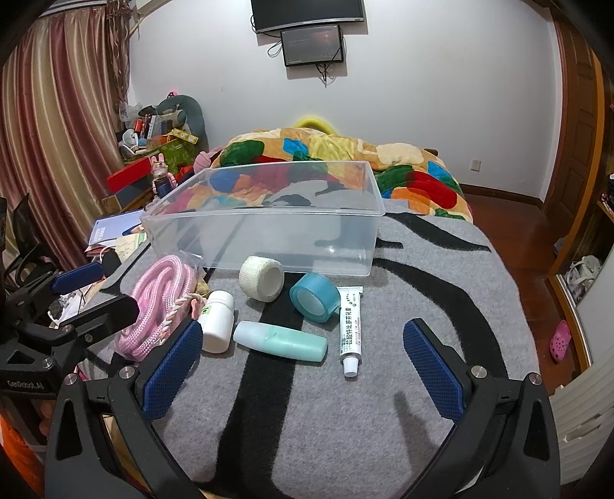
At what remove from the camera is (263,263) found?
194 millimetres

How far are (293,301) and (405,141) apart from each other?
1.72 metres

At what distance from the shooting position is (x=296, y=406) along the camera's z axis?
133 mm

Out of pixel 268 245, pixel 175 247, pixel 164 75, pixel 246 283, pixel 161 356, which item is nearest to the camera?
pixel 161 356

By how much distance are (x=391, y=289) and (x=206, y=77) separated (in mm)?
1977

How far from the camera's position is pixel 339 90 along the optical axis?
1327mm

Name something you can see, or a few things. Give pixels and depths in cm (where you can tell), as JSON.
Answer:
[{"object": "bagged pink rope", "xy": [153, 314]}, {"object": "mint tube", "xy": [279, 341], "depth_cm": 16.4}, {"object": "clear plastic bin", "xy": [268, 230]}, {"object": "white pill bottle", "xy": [216, 320], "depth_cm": 16.6}, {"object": "white ointment tube", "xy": [349, 329], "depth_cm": 16.6}, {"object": "teal tape roll", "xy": [313, 295], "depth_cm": 17.4}]

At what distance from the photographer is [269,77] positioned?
1330 millimetres

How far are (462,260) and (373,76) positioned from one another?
5.196ft

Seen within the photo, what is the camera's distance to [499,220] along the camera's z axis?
1.26 meters

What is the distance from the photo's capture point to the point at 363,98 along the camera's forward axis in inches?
52.43

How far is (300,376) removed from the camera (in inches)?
5.99

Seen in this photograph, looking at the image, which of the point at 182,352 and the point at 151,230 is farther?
the point at 151,230

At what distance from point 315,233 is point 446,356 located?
152 mm

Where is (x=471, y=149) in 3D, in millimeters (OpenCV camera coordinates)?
(1309, -811, 1345)

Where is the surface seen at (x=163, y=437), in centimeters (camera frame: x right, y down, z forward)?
(-9.8, 13.0, 10.9)

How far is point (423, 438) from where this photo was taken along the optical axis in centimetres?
10.1

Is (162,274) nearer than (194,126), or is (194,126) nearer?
(162,274)
